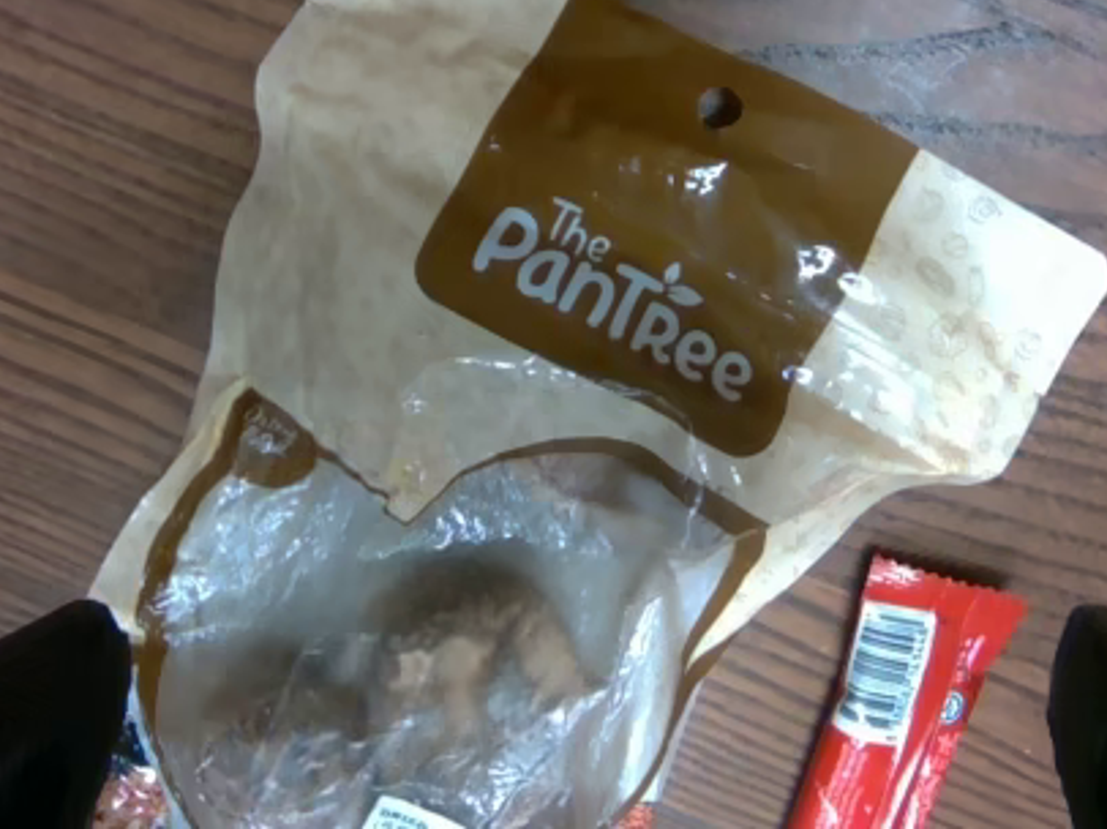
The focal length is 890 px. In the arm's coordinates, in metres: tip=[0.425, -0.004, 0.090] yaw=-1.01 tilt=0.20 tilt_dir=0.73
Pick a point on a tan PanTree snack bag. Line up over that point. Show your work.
Tan PanTree snack bag: at (633, 314)
Spot straight below the gripper: (585, 433)
Gap right in the image ≈ 0.007 m
Gap up in the image ≈ 0.021 m
Image right, in the arm's axes = (cos(yaw), sin(yaw)) = (cos(-1.01), sin(-1.01)) = (0.532, -0.847)
Image up, in the arm's axes = (-sin(yaw), cos(yaw)) = (0.847, 0.532)
Move = gap right · image right + gap up · image up = 0.007 · (0.532, -0.847) + 0.021 · (0.847, 0.532) = (0.022, 0.005) m
New position = tip + move = (0.425, -0.004) + (0.022, 0.005) = (0.447, 0.001) m
Length of the move = √(0.022² + 0.005²) = 0.023 m
Lined up already (within 0.02 m)? 0.023 ≥ 0.02, so no
